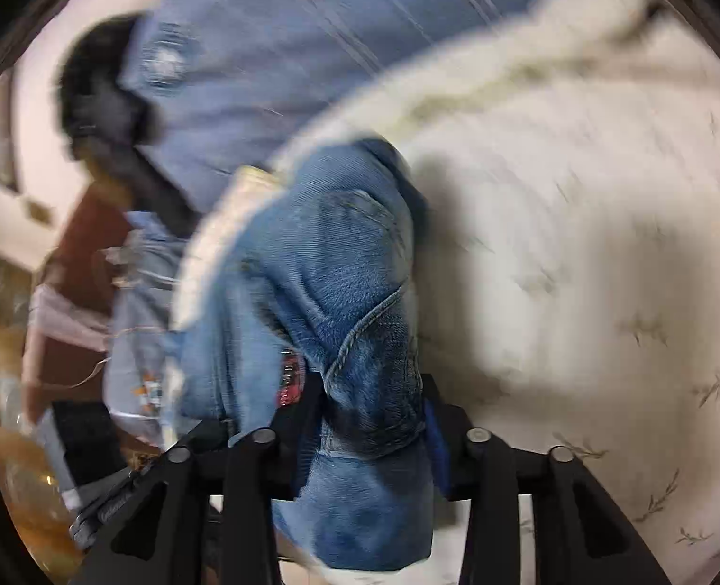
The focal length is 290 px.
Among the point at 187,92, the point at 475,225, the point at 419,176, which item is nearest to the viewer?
the point at 475,225

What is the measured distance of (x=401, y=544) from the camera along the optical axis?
0.087 m

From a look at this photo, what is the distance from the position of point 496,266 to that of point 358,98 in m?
0.281

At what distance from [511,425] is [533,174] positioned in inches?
5.54

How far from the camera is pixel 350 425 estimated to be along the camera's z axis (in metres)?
0.107

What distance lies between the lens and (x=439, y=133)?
20.3 centimetres

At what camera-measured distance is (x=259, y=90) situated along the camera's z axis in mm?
333

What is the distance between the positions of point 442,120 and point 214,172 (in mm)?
453

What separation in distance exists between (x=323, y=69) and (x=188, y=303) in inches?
19.59

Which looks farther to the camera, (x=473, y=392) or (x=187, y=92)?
(x=187, y=92)

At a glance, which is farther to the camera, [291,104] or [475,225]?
[291,104]

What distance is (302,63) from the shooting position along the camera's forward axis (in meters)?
0.291

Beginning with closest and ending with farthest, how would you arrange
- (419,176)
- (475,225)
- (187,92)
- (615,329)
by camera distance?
(615,329) < (475,225) < (419,176) < (187,92)

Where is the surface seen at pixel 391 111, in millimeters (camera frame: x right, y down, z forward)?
(30, -181, 249)

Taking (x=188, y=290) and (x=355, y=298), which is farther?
(x=188, y=290)

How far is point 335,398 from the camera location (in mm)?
110

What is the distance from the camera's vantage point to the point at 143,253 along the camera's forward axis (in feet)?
2.216

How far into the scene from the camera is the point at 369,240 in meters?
0.132

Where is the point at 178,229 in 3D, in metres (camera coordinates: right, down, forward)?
(-0.436, -0.156, 0.594)

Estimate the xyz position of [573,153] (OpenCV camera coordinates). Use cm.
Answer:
(12.6, -8.5, 12.5)

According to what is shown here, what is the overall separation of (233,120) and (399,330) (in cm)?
45.3

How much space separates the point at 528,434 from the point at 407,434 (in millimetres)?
60

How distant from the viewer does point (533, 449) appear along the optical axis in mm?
105
